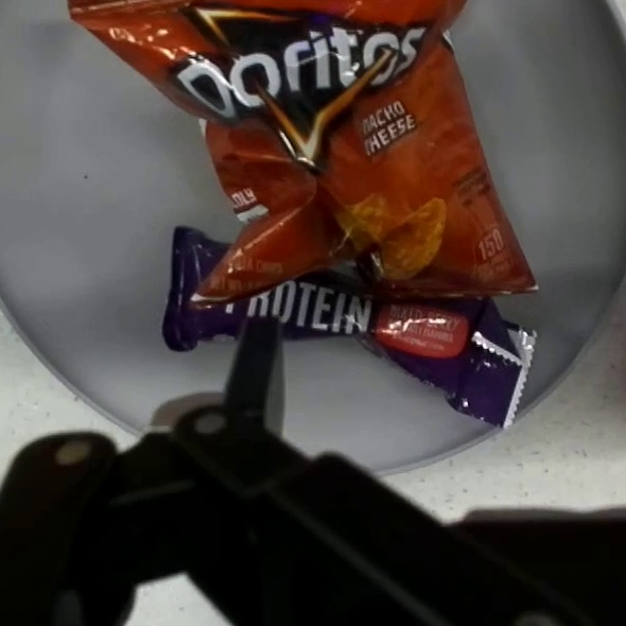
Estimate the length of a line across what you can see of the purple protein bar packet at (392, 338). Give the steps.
Actual size ~ 14.4 cm
Endpoints: (171, 286), (528, 370)
Size in pixels = sqrt((528 - 171)**2 + (370 - 286)**2) = 367 px
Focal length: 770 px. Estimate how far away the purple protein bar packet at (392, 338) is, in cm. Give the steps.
Distance from the camera = focal length * actual size / size in pixels = 770 * 14.4 / 367 = 30.2 cm
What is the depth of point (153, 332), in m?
0.336
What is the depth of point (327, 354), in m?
0.336
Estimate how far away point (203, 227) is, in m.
0.316
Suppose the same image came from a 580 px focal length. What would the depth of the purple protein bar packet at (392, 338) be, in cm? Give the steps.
Distance from the camera = focal length * actual size / size in pixels = 580 * 14.4 / 367 = 22.8 cm
